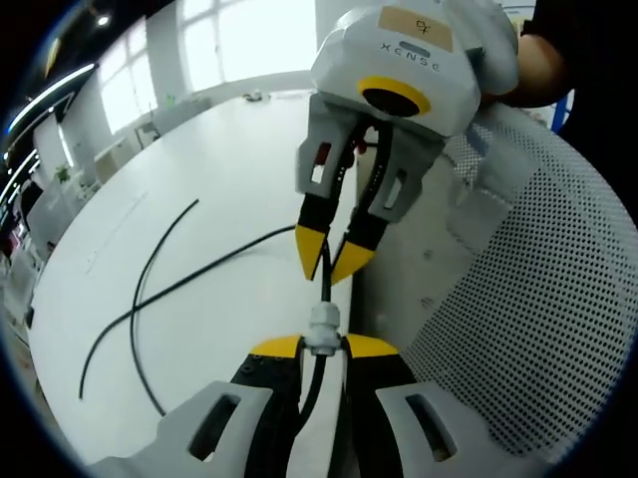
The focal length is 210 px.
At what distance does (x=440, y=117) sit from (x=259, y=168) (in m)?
0.438

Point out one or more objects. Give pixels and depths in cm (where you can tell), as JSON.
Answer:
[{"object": "cable", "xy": [326, 289]}, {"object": "gland", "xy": [321, 327], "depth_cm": 11.4}]

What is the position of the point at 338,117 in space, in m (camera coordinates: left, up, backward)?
(-0.009, 0.069, -0.102)

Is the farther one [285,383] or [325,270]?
[325,270]

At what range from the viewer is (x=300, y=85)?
1.808m

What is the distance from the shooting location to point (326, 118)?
0.341 ft

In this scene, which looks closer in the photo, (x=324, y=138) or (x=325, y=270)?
(x=324, y=138)

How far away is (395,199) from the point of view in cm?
11.5

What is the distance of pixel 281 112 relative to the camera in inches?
32.84

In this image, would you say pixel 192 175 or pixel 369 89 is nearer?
pixel 369 89

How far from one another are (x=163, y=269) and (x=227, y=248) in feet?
0.386

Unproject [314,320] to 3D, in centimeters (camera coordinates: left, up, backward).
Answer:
(0.5, -4.6, -11.8)

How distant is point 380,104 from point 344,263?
0.318 feet

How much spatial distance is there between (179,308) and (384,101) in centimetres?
29.4

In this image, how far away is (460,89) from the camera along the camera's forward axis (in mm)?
41

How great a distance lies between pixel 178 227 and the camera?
1.059 feet

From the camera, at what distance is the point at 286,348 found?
8.9cm

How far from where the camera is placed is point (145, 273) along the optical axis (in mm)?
253
